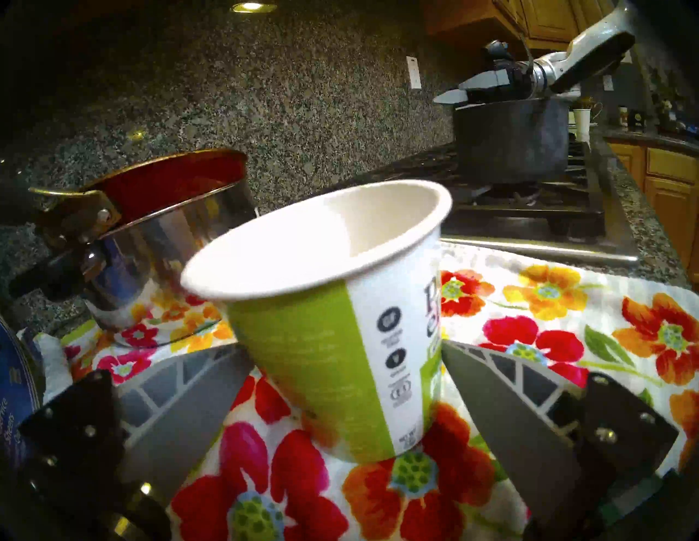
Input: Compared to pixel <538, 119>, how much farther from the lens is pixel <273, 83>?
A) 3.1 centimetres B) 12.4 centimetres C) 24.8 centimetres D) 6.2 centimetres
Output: C
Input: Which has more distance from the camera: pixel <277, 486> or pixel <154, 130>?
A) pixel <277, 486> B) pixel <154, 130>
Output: B
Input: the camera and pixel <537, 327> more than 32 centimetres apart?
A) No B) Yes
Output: A
